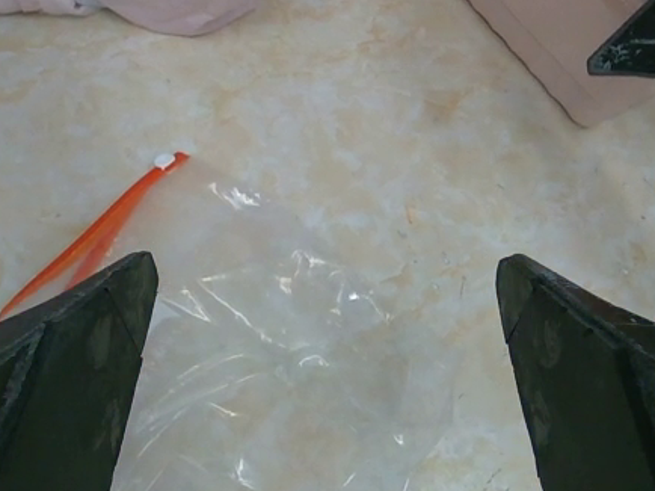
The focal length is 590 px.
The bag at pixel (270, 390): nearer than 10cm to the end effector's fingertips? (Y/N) N.
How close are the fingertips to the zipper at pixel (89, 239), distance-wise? Around 0.300m to the zipper at pixel (89, 239).
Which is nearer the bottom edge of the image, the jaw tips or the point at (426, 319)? The point at (426, 319) is nearer the bottom of the image than the jaw tips.
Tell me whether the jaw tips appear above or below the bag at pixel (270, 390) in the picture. The jaw tips appear above the bag at pixel (270, 390) in the picture.
